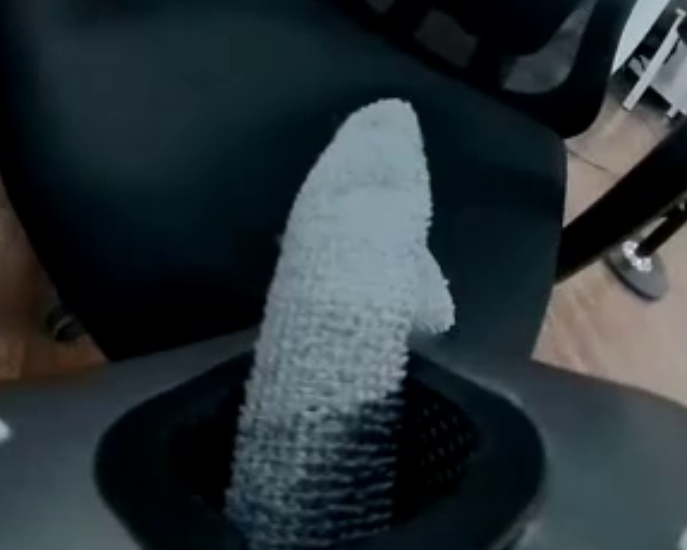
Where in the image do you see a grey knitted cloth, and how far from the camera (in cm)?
[333, 331], 7.7 cm

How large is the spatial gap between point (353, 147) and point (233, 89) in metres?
0.158

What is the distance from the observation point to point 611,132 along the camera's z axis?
1.566 metres

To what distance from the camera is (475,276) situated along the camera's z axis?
0.560 feet

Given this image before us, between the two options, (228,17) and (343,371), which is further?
(228,17)

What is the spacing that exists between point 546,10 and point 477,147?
0.819 ft

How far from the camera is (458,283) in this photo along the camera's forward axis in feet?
0.540

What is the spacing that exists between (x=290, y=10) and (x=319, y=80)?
0.517ft

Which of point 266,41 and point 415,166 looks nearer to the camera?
point 415,166

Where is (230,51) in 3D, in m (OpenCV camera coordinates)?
(-0.088, -0.164, 0.229)

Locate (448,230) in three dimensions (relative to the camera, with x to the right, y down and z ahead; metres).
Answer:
(0.055, -0.021, 0.185)

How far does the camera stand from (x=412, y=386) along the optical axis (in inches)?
3.16

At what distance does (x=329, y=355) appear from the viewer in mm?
76

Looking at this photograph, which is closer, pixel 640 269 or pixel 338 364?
pixel 338 364

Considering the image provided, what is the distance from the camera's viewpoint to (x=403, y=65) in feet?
1.073

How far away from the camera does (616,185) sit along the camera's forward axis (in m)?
0.234

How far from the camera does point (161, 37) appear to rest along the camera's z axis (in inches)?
8.12

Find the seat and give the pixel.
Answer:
[228,139]

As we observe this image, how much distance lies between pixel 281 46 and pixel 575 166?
1.376 m
